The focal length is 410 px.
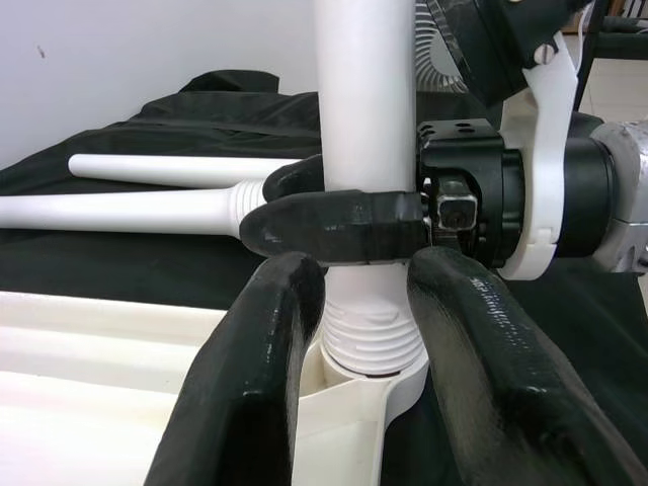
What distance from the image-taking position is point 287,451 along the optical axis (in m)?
0.06

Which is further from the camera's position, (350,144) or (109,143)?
(109,143)

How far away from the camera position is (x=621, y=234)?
5.81 inches

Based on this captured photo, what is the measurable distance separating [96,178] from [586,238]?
502mm

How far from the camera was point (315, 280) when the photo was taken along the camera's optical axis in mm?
91

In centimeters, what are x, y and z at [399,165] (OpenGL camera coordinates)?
(2.7, 2.9, -15.6)

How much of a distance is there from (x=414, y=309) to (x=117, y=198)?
0.35m

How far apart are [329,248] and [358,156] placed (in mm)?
37

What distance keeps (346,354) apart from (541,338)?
6.16 inches

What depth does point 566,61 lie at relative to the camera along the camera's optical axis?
0.406ft

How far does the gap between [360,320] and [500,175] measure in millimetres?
94

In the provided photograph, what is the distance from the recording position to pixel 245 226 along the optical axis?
0.16m

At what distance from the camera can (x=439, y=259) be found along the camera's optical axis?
3.51 inches

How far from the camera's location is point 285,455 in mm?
63

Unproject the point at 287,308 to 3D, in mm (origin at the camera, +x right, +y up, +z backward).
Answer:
(-7, -11, -72)

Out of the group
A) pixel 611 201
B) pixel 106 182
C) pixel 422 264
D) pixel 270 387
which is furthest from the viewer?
pixel 106 182

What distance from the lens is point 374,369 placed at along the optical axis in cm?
20.8

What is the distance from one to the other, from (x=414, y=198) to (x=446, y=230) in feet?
0.05

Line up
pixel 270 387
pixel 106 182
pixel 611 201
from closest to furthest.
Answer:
pixel 270 387, pixel 611 201, pixel 106 182

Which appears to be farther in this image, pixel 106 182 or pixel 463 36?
pixel 106 182

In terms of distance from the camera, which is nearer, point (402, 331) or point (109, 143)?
point (402, 331)

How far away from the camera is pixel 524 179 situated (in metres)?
0.15

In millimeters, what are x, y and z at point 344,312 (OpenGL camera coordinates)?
(8, -34, -201)
